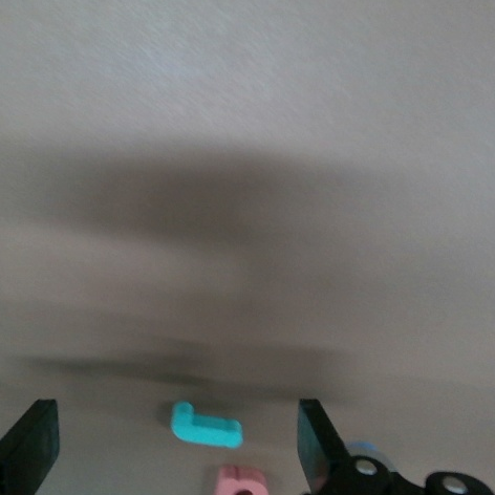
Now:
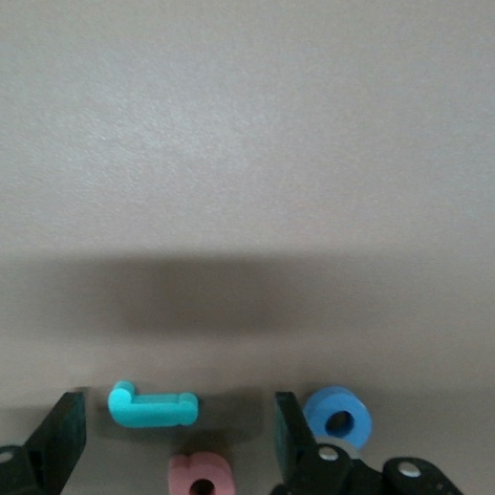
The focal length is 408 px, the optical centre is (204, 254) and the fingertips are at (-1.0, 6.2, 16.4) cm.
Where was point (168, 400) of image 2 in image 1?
[219, 423]
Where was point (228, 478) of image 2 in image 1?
[265, 491]
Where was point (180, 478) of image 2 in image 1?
[227, 487]
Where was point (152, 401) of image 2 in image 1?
[206, 422]
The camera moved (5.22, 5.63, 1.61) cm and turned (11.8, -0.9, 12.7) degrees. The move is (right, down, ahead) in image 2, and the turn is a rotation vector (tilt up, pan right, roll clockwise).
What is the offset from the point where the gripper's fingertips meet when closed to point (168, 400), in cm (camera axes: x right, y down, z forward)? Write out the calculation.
In image 1: (219, 423)
Lens distortion: small
Corrected for the turn = (219, 423) rotated by (-11.8, 0.9, -12.7) degrees = (279, 522)
Shift in y = 522 − 400 = 122 px
Pixels from centre = 522 − 254 = 268 px
Depth = (focal length × move down − pixels from centre × move ahead) / shift = (408 × 5.63 − 268 × 1.61) / 122 = (2297.04 − 431.48) / 122 = 1865.56 / 122 = 15.3 cm
Right of the camera = (x − centre x) × depth / focal length = (168 − 204) × 15.3 / 408 = -1.4 cm
Down from the camera = (y − centre y) × depth / focal length = (400 − 254) × 15.3 / 408 = 5.5 cm
From the fingertips = (right, down, depth) − fingertips = (-1.4, 5.5, 15.3) − (-1.0, 6.2, 16.4) = (-0.4, -0.7, -1.1) cm
Between the fingers? yes
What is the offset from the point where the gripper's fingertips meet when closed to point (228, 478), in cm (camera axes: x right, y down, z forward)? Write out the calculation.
In image 1: (265, 491)
Lens distortion: small
Corrected for the turn = (265, 491) rotated by (-11.8, 0.9, -12.7) degrees = (351, 596)
Shift in x = 351 − 228 = 123 px
Pixels from centre = 351 − 204 = 147 px
Depth = (focal length × move right − pixels from centre × move ahead) / shift = (408 × 5.22 − 147 × 1.61) / 123 = (2129.76 − 236.67) / 123 = 1893.09 / 123 = 15.4 cm
Right of the camera = (x − centre x) × depth / focal length = (228 − 204) × 15.4 / 408 = 0.9 cm
Down from the camera = (y − centre y) × depth / focal length = (478 − 254) × 15.4 / 408 = 8.5 cm
From the fingertips = (right, down, depth) − fingertips = (0.9, 8.5, 15.4) − (-1.0, 6.2, 16.4) = (1.9, 2.3, -1.0) cm
Between the fingers? no
